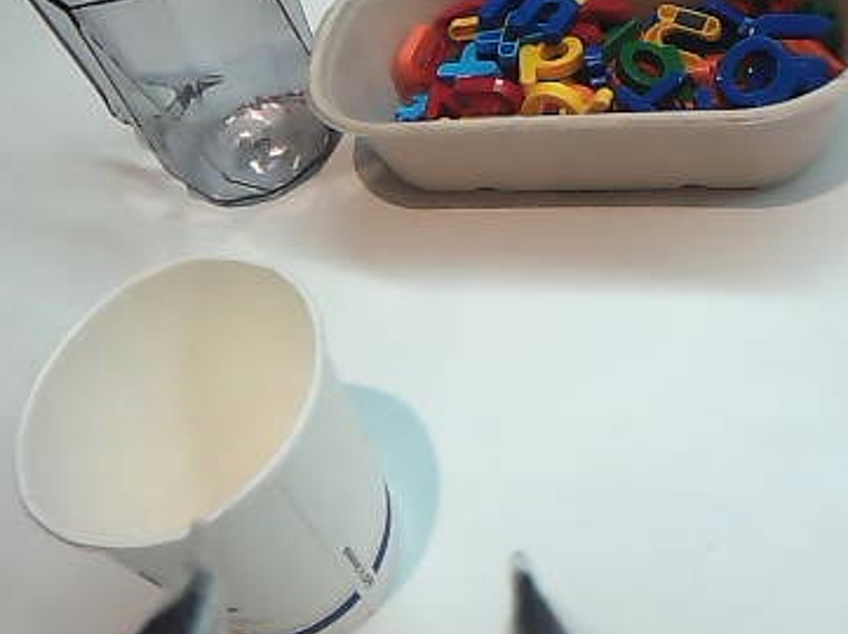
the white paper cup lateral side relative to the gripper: Left.
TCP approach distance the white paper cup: 13.9 cm.
